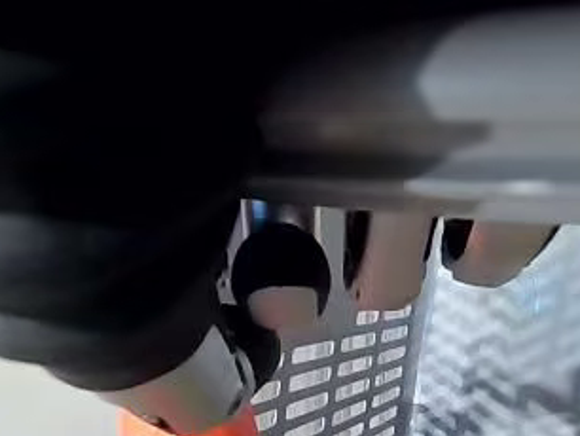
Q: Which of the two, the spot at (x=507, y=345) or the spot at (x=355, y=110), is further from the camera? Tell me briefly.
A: The spot at (x=507, y=345), by depth.
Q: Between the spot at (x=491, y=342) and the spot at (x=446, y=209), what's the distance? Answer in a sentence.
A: That's roughly 12.2 inches.
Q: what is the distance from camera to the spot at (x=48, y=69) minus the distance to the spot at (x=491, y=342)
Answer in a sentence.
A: I'd say -11.8 inches.
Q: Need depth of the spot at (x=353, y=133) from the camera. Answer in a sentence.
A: It's 2.6 inches away.
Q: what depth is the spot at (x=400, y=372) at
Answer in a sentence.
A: It's about 13.9 inches away.
